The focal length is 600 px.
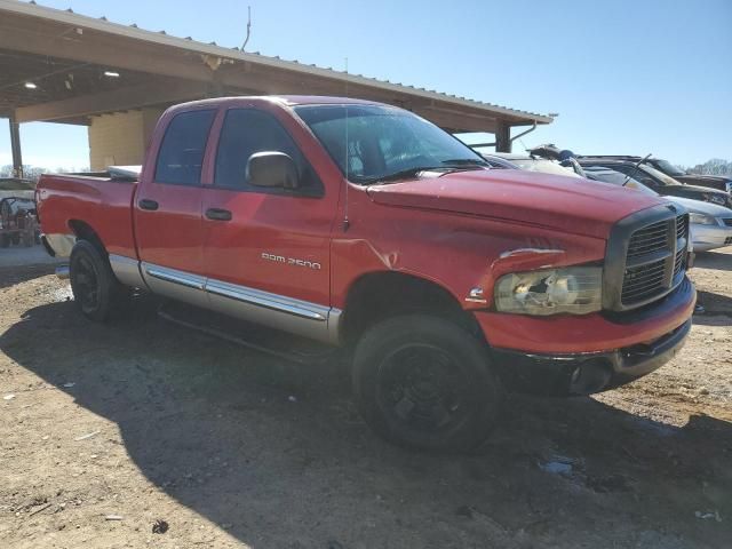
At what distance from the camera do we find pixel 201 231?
4141mm

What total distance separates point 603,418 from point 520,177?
163cm

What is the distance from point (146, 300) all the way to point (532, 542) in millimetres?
4935

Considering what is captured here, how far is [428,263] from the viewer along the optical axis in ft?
9.65

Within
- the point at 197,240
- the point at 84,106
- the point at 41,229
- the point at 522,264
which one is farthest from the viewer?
the point at 84,106

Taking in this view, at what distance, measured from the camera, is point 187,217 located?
167 inches

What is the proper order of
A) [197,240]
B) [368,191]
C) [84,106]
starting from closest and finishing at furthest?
1. [368,191]
2. [197,240]
3. [84,106]

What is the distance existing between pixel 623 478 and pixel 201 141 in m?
3.49

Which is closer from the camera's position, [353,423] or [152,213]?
[353,423]

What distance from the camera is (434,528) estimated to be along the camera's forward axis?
8.63 feet

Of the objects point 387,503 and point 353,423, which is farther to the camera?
point 353,423

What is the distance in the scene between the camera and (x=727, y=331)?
5.70 metres

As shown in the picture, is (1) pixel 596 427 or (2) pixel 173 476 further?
(1) pixel 596 427

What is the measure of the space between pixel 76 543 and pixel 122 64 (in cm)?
1247

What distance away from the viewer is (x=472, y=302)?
283 centimetres

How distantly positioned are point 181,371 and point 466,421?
7.98 feet

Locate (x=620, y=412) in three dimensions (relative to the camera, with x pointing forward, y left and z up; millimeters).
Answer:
(3877, -1653, -895)

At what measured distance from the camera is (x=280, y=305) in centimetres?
367

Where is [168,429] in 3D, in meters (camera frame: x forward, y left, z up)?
(3.59, 1.19, -0.93)

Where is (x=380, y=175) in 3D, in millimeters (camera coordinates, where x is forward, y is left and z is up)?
(3539, -85, 587)

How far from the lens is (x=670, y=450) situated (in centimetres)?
335

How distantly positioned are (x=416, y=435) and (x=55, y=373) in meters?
2.97

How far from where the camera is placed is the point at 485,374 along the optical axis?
9.57ft
